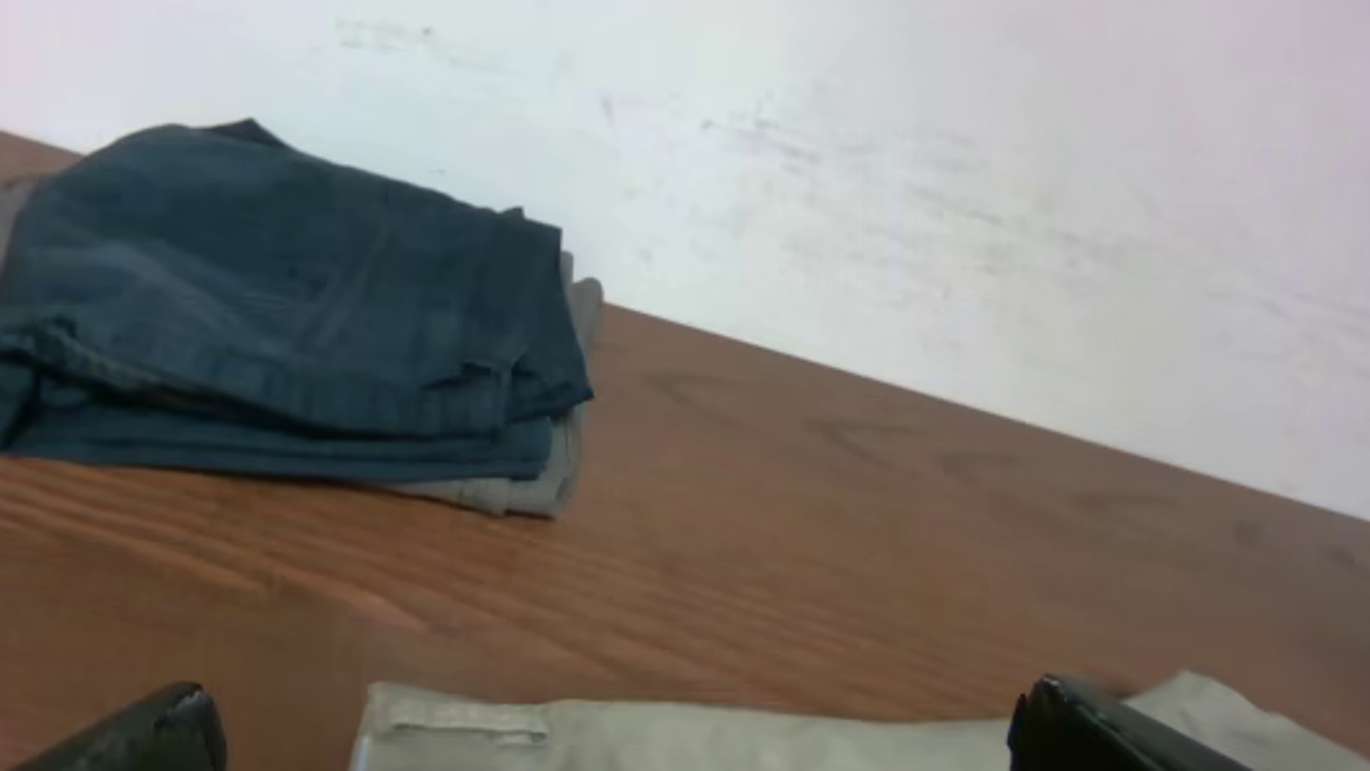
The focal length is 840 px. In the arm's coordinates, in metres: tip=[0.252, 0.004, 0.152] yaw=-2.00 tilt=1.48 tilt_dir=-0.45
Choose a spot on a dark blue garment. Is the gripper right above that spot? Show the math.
Dark blue garment: pixel (268, 314)
Where the gripper would land: below the image
Gap right in the image ≈ -0.132 m
Gap up in the image ≈ 0.288 m
Image right, in the arm's axes = (cos(yaw), sin(yaw)) = (cos(-2.00), sin(-2.00)) = (-0.416, -0.909)
Image up, in the arm's axes = (-sin(yaw), cos(yaw)) = (0.909, -0.416)
Move = gap right * image right + gap up * image up = -0.132 * (-0.416, -0.909) + 0.288 * (0.909, -0.416) = (0.317, 0.000) m
Target = tip + move = (0.252, 0.004) + (0.317, 0.000) = (0.569, 0.004) m
Length of the move = sqrt(0.317^2 + 0.000^2) = 0.317 m
Lined up (within 0.02 m)? 0.317 >= 0.02, so no
